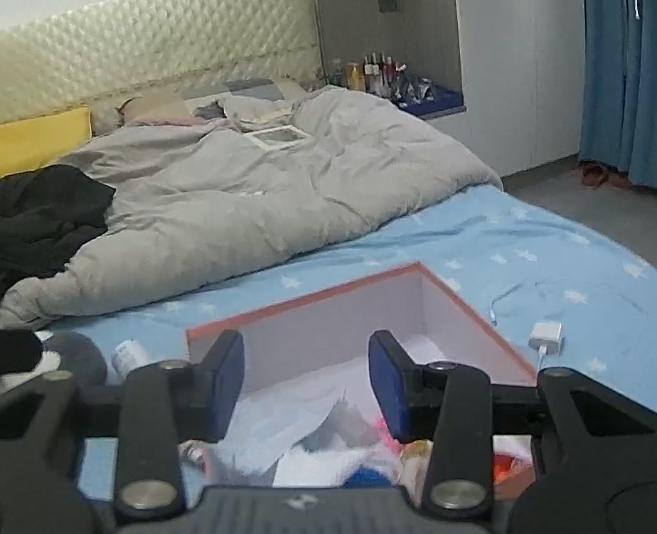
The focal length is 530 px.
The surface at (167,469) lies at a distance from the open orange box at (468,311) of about 524 mm.
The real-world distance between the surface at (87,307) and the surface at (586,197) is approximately 2099 mm.
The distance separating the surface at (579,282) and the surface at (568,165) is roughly 1879 mm.
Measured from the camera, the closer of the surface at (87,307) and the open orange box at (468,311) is the open orange box at (468,311).
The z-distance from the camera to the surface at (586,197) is 2158 mm.
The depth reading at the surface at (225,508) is 57 mm.
